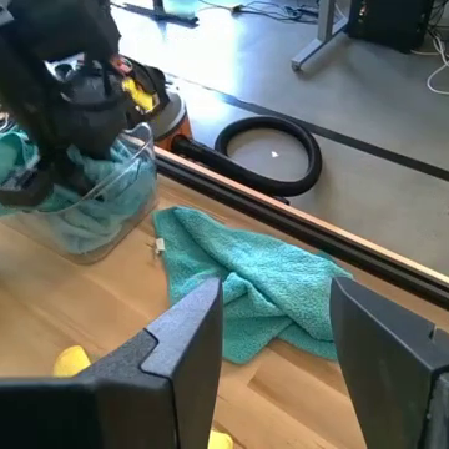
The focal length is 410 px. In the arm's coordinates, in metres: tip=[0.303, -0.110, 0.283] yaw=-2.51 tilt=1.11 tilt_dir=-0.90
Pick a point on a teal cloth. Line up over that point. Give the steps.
Teal cloth: at (80, 222)
Where the gripper would land: below the picture
Error right in the picture ~ -0.211 m
Error up in the picture ~ 0.246 m
Picture right, in the arm's axes = (cos(yaw), sin(yaw)) = (cos(-2.51), sin(-2.51)) = (-0.807, -0.590)
Picture up, in the arm's axes = (-sin(yaw), cos(yaw)) = (0.590, -0.807)
Move = error right * picture right + error up * picture up = -0.211 * (-0.807, -0.590) + 0.246 * (0.590, -0.807) = (0.315, -0.074) m
Goal = tip + move = (0.303, -0.110) + (0.315, -0.074) = (0.618, -0.184) m
Distance to move = sqrt(0.315**2 + (-0.074)**2) = 0.324 m
Already lined up (within 0.02 m)? 0.324 >= 0.02, so no
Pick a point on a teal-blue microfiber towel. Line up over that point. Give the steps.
Teal-blue microfiber towel: at (275, 276)
Where the gripper would land: below the picture
Error right in the picture ~ 0.002 m
Error up in the picture ~ 0.198 m
Picture right, in the arm's axes = (cos(yaw), sin(yaw)) = (cos(-2.51), sin(-2.51)) = (-0.807, -0.590)
Picture up, in the arm's axes = (-sin(yaw), cos(yaw)) = (0.590, -0.807)
Move = error right * picture right + error up * picture up = 0.002 * (-0.807, -0.590) + 0.198 * (0.590, -0.807) = (0.115, -0.161) m
Goal = tip + move = (0.303, -0.110) + (0.115, -0.161) = (0.418, -0.271) m
Distance to move = sqrt(0.115**2 + (-0.161)**2) = 0.198 m
Already lined up (within 0.02 m)? 0.198 >= 0.02, so no
